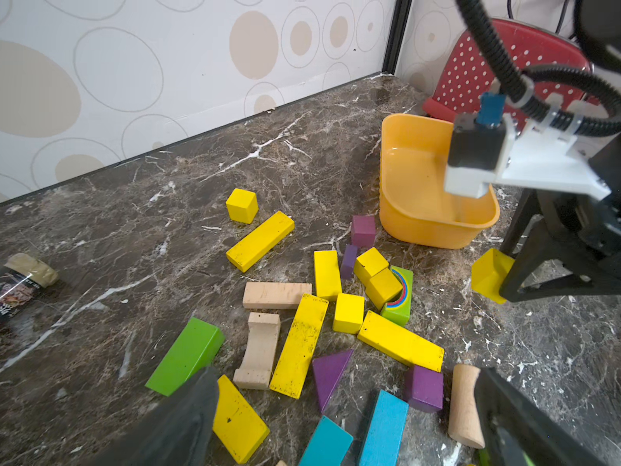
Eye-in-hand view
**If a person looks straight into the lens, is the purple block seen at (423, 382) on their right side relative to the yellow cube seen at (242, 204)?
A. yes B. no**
B. no

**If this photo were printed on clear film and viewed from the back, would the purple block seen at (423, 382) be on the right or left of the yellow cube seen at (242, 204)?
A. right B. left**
B. left

